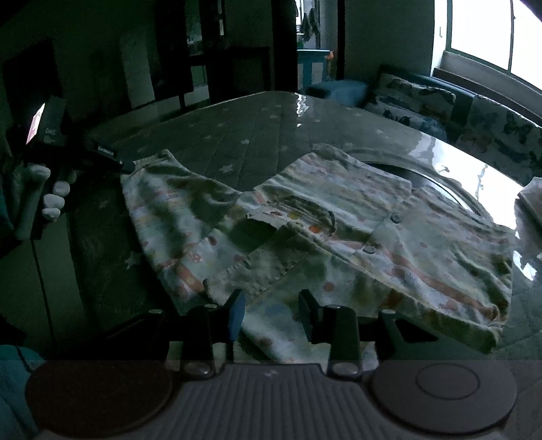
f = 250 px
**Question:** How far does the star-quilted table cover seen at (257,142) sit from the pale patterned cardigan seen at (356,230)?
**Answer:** approx. 26.1 cm

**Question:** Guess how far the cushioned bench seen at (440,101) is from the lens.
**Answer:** approx. 123.0 cm

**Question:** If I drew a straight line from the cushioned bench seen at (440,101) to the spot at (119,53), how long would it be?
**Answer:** approx. 430.1 cm

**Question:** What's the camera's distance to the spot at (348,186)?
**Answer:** approx. 32.4 cm

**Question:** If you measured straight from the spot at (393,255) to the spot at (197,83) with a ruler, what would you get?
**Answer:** approx. 474.6 cm

